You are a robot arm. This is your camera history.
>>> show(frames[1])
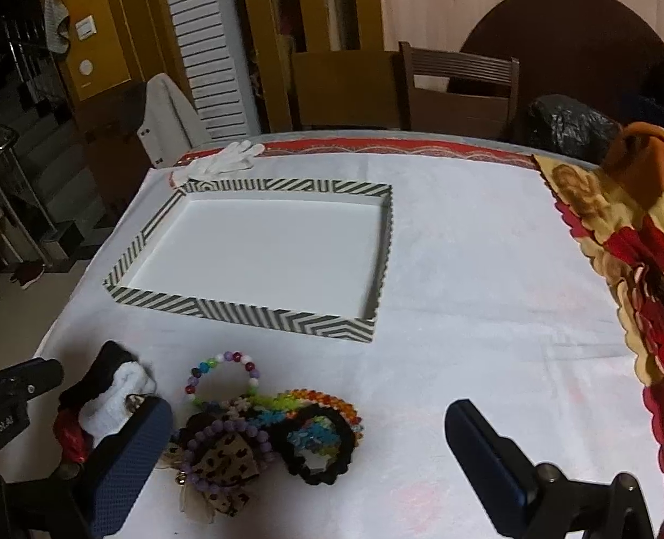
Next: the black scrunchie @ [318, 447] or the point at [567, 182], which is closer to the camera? The black scrunchie @ [318, 447]
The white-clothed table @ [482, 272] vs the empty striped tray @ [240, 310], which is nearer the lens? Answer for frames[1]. The empty striped tray
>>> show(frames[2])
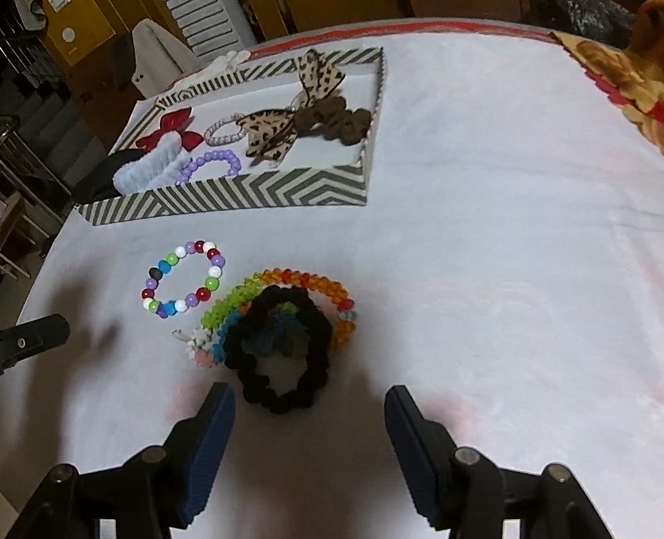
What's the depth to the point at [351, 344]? Around 174 mm
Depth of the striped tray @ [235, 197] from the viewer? Around 240 mm
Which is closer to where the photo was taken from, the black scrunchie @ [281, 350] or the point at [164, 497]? The point at [164, 497]
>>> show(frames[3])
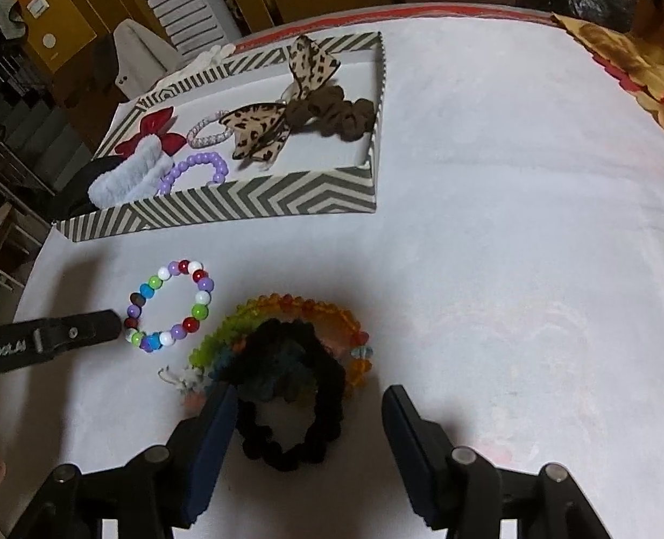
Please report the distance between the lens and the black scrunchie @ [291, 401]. Around 143 mm
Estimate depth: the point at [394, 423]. Around 97 mm
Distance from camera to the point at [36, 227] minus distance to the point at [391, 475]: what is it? Around 1582 mm
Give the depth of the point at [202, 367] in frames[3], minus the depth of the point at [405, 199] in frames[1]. -313 mm
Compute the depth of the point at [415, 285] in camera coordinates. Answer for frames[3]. Around 163 mm
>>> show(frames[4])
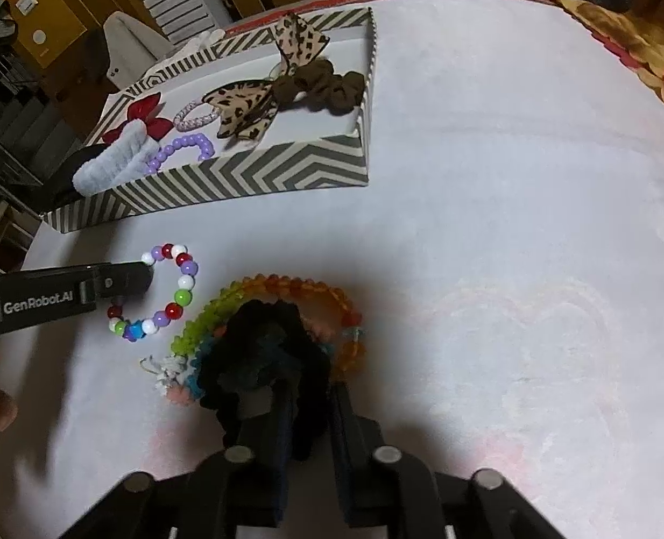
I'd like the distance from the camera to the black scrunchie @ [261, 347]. Around 131 mm
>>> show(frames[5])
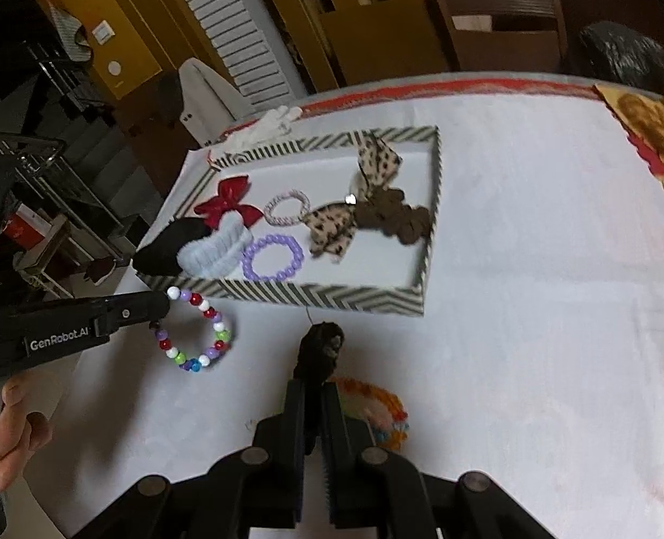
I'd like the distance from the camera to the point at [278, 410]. Around 228 mm
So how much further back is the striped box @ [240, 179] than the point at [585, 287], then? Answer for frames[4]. Around 60 mm
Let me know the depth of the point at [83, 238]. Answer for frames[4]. Around 246 mm
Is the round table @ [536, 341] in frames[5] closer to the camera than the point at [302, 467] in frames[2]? No
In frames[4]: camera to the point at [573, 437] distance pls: Around 93 mm
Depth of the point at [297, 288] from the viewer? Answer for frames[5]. Around 257 mm
